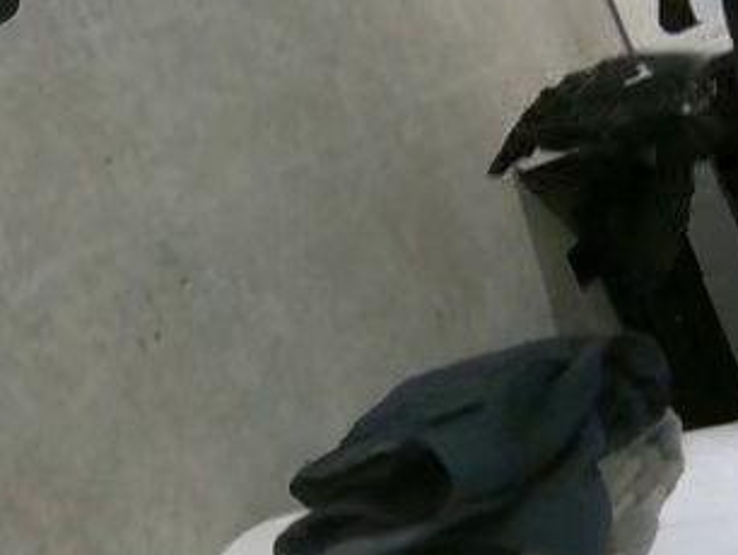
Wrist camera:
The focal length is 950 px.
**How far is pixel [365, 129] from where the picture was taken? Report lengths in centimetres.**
134.3 centimeters

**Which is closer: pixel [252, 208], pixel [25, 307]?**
pixel [25, 307]

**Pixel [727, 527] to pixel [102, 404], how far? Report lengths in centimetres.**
52.4 centimeters

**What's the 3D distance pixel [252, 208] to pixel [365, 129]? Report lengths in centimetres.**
31.4 centimeters

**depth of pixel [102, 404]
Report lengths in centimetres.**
83.9 centimeters

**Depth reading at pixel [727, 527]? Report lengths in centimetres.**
57.1 centimeters

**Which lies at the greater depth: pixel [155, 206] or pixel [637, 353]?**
pixel [155, 206]

